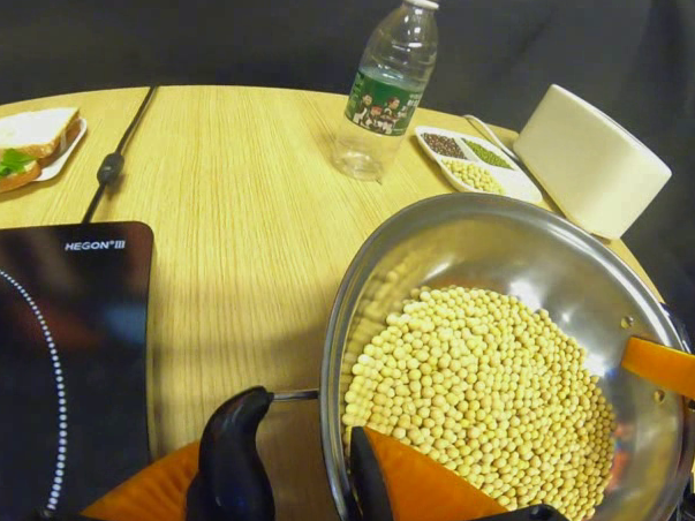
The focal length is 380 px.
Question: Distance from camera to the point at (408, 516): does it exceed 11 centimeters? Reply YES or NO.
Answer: NO.

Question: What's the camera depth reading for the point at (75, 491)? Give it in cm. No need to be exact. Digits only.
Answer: 8

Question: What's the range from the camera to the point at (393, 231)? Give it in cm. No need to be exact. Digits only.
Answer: 18

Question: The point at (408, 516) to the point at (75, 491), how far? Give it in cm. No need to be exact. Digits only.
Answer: 11

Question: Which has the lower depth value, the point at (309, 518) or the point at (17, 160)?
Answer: point at (309, 518)

